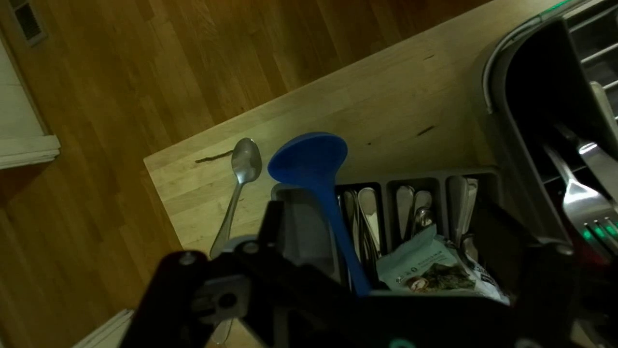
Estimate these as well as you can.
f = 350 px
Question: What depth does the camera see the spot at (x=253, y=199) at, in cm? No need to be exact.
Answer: 48 centimeters

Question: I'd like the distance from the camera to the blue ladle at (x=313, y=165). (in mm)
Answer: 394 millimeters

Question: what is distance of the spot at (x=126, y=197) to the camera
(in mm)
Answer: 1649 millimeters

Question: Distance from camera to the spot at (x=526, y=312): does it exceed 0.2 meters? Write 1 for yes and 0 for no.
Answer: 0

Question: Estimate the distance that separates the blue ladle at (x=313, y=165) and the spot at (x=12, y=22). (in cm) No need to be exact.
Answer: 197 centimeters

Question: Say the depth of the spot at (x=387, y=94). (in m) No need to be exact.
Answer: 0.41 meters

